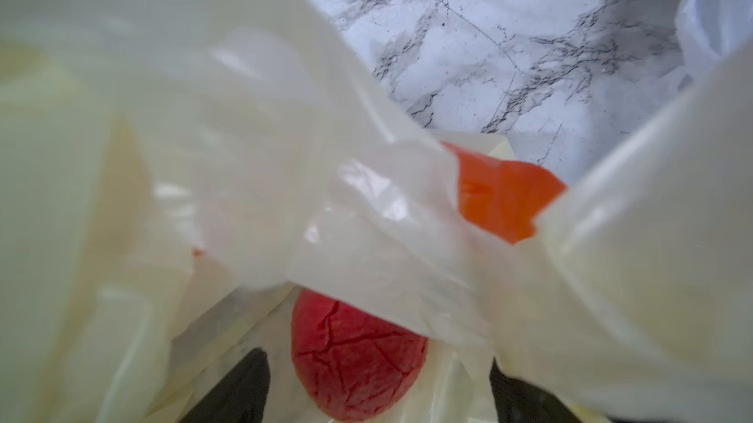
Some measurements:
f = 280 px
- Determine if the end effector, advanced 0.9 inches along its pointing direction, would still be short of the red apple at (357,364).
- nope
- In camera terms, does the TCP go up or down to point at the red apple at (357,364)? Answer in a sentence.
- Go down to aim at the red apple at (357,364).
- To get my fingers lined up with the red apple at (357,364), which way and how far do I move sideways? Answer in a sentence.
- That's 0.3 inches left.
